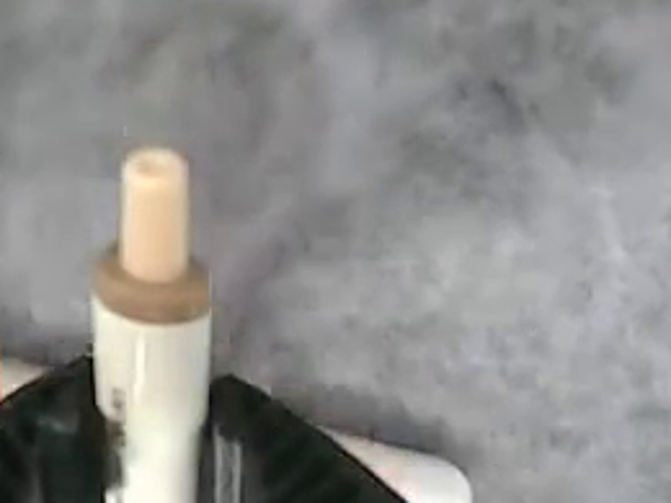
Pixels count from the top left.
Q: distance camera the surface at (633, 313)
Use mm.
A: 142 millimetres
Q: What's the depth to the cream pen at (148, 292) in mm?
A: 115 millimetres
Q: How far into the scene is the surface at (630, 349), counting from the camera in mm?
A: 146 millimetres
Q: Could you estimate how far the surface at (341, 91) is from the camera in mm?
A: 118 millimetres
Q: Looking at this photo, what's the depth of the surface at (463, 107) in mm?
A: 121 millimetres
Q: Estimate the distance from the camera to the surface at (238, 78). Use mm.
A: 116 millimetres
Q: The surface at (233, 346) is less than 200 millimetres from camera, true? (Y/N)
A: Y
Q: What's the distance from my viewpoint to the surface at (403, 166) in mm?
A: 125 millimetres
